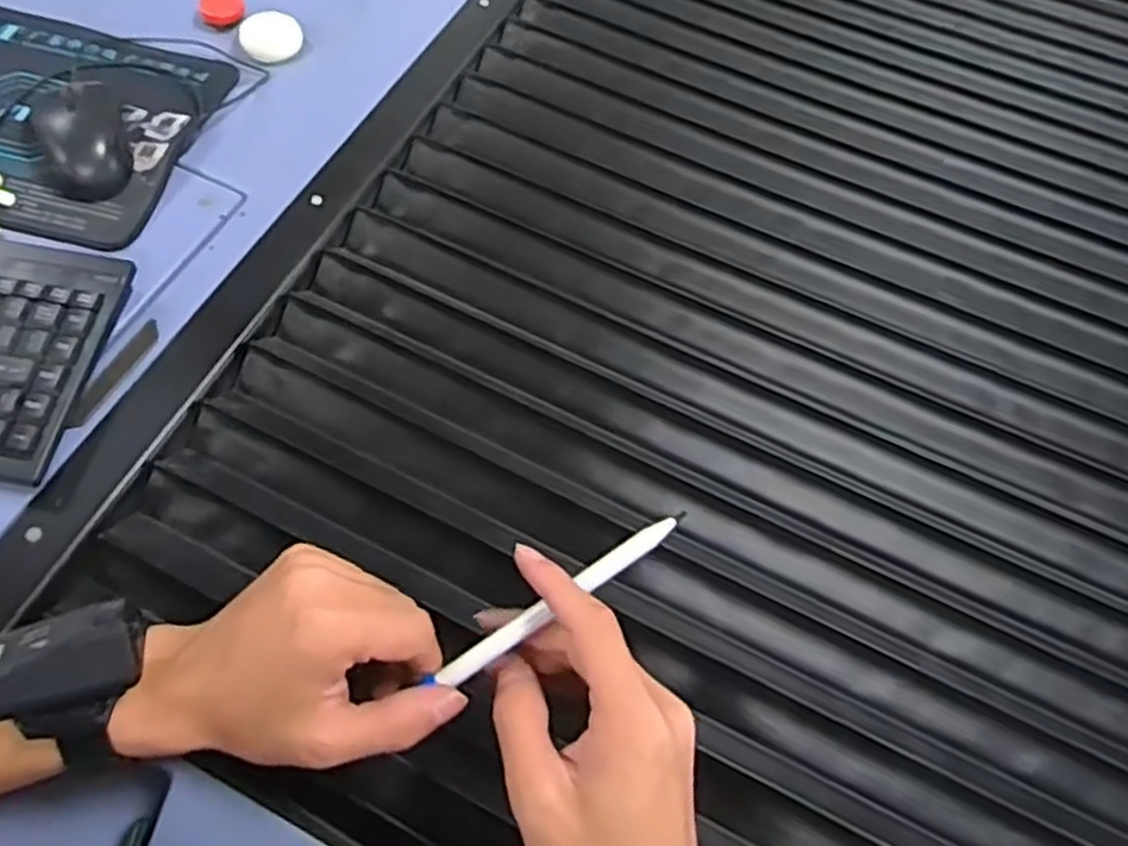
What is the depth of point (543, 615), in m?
0.36
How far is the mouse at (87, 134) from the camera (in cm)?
58.0
